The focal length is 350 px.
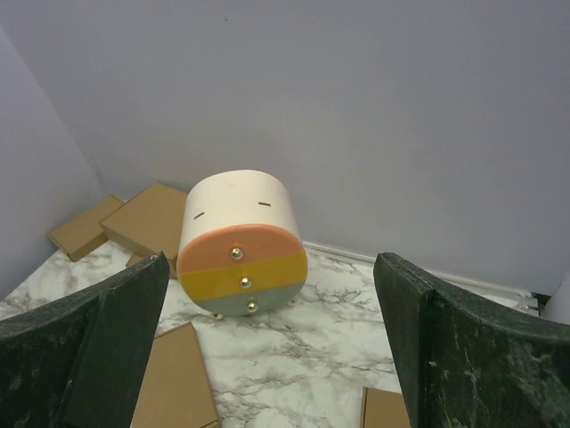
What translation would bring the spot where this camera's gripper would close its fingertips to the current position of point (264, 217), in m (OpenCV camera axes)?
(-0.031, -0.016, 0.432)

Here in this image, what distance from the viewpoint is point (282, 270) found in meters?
0.627

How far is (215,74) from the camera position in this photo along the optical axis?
65.6 cm

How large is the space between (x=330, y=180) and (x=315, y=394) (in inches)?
15.71

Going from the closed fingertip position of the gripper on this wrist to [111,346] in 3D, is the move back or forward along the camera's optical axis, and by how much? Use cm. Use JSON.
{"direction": "back", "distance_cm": 5.0}

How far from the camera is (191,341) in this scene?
66.2cm

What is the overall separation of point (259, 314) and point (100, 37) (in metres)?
0.650

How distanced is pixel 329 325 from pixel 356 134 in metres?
0.371

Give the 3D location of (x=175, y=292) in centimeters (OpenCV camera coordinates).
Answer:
(-25.1, 17.2, 79.1)

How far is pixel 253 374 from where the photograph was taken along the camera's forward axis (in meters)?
0.637

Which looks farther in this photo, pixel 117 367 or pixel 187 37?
pixel 187 37

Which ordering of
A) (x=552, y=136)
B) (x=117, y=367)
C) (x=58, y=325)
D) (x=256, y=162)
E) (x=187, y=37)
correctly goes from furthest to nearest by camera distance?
(x=256, y=162) > (x=187, y=37) > (x=552, y=136) > (x=117, y=367) > (x=58, y=325)

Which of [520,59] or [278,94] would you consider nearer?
[520,59]

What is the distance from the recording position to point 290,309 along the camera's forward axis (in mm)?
728

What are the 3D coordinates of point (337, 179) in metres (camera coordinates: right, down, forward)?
(0.103, -0.073, 0.709)

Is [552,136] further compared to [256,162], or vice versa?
[256,162]

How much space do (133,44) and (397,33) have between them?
50.1cm

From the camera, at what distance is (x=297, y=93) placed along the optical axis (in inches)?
24.29

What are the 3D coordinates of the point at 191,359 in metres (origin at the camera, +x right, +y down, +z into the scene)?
(-0.173, 0.262, 0.636)

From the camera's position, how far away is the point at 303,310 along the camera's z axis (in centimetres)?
72.3

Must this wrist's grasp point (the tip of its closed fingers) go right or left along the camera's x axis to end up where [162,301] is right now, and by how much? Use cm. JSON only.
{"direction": "left", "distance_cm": 4.3}

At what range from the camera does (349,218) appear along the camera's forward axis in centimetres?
76.8

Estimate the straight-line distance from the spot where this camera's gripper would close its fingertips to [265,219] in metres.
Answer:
0.429

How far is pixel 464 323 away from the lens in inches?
3.05

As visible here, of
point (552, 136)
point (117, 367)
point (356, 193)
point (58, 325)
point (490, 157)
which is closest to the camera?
point (58, 325)

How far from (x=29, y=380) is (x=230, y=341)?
2.162ft

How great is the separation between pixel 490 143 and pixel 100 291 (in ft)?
1.957
